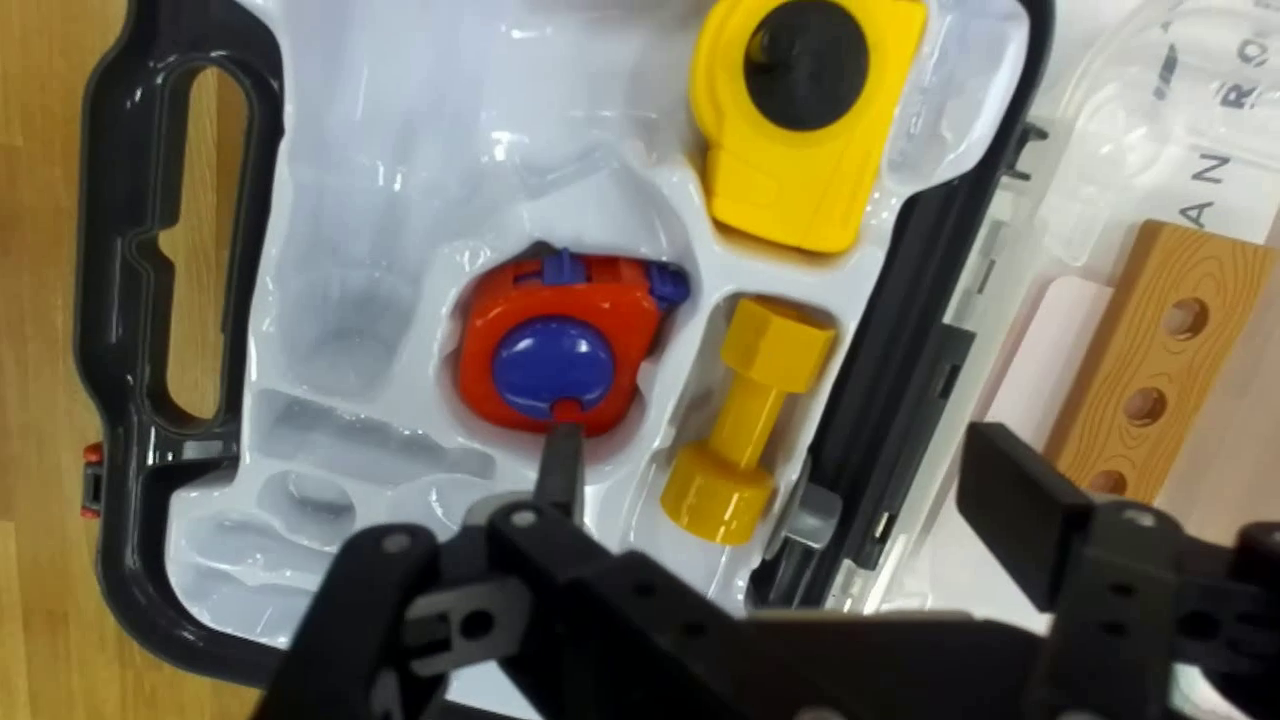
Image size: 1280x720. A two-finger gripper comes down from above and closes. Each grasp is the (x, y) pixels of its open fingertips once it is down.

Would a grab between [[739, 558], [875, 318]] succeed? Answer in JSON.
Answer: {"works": false, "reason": "slips"}

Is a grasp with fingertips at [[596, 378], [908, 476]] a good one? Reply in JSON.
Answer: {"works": false, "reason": "slips"}

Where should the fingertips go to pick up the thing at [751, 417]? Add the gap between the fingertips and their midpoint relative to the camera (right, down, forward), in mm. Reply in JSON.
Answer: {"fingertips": [[675, 547], [836, 290]], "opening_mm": 85, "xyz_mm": [29, 17, 194]}

